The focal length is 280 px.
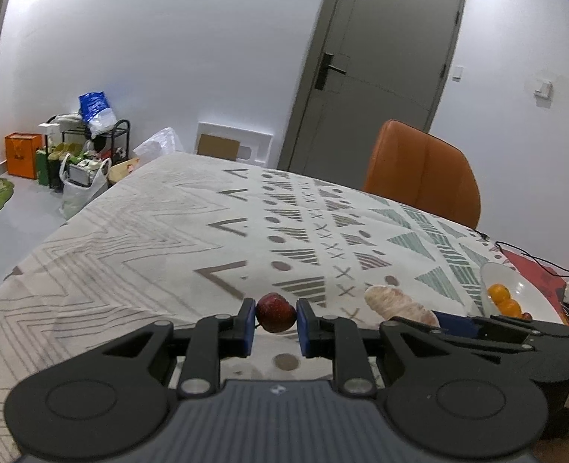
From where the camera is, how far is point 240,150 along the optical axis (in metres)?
1.619

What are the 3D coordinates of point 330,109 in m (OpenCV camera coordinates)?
(0.277, -0.730, 1.533)

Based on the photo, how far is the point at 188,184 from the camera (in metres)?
0.362

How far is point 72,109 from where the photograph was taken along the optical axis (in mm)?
1377

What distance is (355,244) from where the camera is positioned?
32.3 cm

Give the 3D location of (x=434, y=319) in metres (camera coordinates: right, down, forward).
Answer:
(0.120, 0.069, 0.190)

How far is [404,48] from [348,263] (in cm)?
169.9

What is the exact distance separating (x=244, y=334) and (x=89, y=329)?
12.9 cm

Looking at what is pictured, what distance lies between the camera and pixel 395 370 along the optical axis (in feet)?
0.235

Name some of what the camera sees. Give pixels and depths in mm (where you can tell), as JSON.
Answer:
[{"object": "small dark red fruit", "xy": [275, 316], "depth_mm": 131}, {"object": "bowl", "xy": [522, 288]}, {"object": "orange chair", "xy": [422, 173], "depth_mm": 780}]

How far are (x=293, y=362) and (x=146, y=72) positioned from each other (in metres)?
1.799

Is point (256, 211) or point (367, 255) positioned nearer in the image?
point (367, 255)

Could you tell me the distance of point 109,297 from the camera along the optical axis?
0.173 meters

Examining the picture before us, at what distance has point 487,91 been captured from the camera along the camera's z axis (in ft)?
3.375

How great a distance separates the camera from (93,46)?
118.2 centimetres

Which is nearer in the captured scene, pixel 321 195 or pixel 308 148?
pixel 321 195

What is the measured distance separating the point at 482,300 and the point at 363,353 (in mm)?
293
